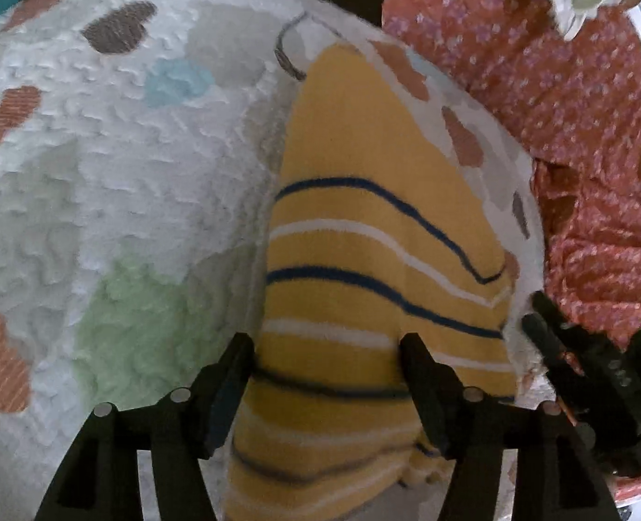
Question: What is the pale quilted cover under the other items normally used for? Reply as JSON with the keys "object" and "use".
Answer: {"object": "quilted cover", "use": "covering a bed or other surface for warmth, comfort or protection"}

Question: Which of the surface at (138, 54) and the surface at (337, 264) is at the front, depth-wise? Answer in a sentence.
Answer: It looks like the surface at (337, 264) is nearer.

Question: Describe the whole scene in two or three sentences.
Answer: A mustard-yellow knit fabric item with dark blue and white stripes lies on a light quilted cover decorated with colored patches. Black gripper fingers reach in from the bottom of the view, and another black mechanical device is at the right. A reddish-orange fabric with a small pattern fills the upper right.

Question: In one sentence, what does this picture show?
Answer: A black two-fingered gripper is positioned over a yellow striped knit item lying on a pale quilted cover.

